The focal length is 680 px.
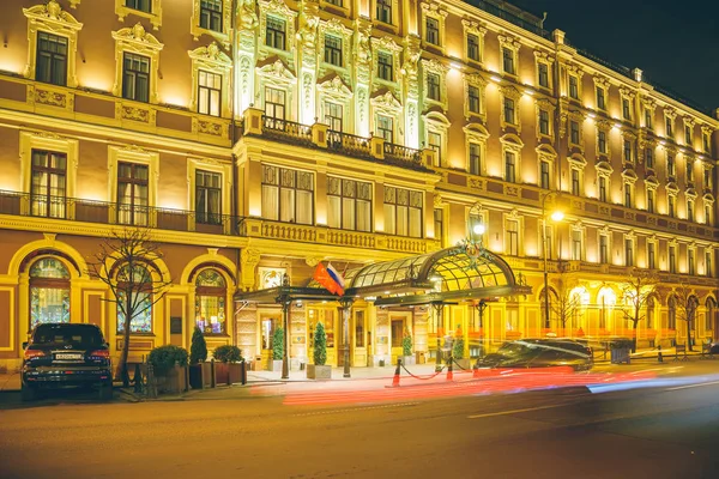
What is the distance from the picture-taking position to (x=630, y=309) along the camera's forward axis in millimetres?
49781

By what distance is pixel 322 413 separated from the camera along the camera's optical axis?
51.8 feet

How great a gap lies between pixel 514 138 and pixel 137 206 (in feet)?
81.6

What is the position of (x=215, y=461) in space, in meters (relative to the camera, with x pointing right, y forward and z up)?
(-2.15, 10.06, -3.31)

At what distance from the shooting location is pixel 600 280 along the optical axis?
47.0 m

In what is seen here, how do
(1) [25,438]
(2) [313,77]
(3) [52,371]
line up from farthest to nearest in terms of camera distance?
1. (2) [313,77]
2. (3) [52,371]
3. (1) [25,438]

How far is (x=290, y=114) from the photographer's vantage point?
105ft

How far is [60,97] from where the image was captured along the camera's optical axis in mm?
26266

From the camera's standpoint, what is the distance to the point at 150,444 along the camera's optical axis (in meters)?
11.4

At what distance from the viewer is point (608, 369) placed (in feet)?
104

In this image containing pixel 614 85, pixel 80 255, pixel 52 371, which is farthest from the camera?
pixel 614 85

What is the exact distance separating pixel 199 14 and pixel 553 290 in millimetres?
27568

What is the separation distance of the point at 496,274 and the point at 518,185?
639 inches

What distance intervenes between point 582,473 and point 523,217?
34609mm

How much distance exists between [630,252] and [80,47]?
133ft

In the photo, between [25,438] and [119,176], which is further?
[119,176]

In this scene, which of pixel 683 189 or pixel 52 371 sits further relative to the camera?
pixel 683 189

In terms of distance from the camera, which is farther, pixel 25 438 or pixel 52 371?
pixel 52 371

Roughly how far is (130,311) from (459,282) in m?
14.4

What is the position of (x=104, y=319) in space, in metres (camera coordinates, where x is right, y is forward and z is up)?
(-9.82, 26.09, -3.07)

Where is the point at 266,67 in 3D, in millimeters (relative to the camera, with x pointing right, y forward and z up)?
(-4291, 31250, 7945)

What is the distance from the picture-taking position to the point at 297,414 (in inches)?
611

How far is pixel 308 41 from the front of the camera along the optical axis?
32.7m
